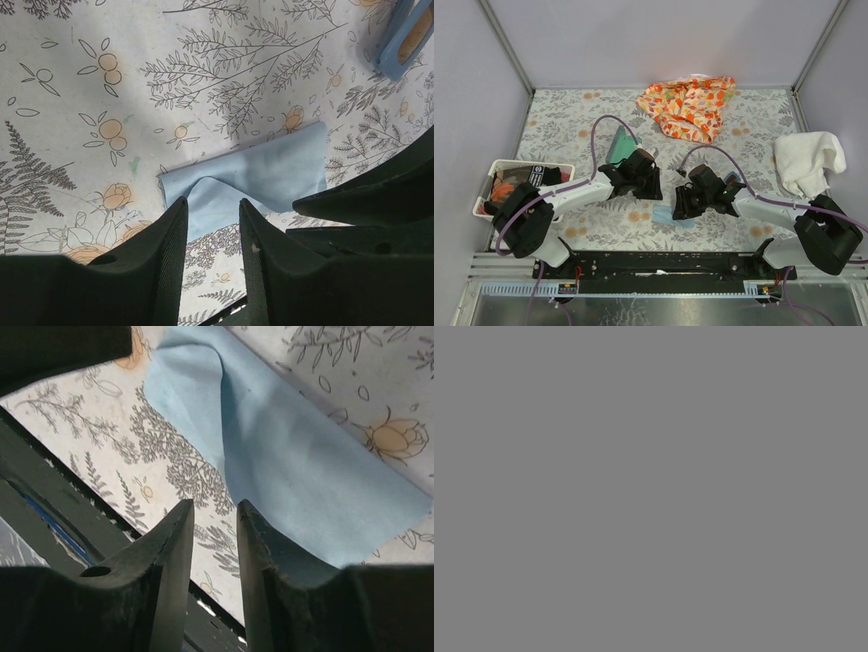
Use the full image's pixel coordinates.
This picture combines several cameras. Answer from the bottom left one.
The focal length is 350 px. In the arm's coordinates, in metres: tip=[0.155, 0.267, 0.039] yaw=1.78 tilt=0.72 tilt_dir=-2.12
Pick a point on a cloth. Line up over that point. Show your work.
Cloth: pixel (289, 434)
Spot straight below the gripper: (251, 476)
Error right in the image: about 0.019 m
Error up in the image: about 0.026 m
Image right, in the arm's axes = (cos(yaw), sin(yaw)) = (cos(1.78), sin(1.78)) = (-0.208, 0.978)
Image up, in the arm's axes = (-sin(yaw), cos(yaw)) = (-0.978, -0.208)
Move = error right * image right + error up * image up = 0.019 * (-0.208, 0.978) + 0.026 * (-0.978, -0.208) = (-0.029, 0.013) m
New position = tip + move = (0.155, 0.267) + (-0.029, 0.013) = (0.126, 0.280) m
Distance to move = sqrt((-0.029)^2 + 0.013^2) = 0.032 m
Lined up before the move (within 0.02 m)? 0.032 >= 0.02, so no
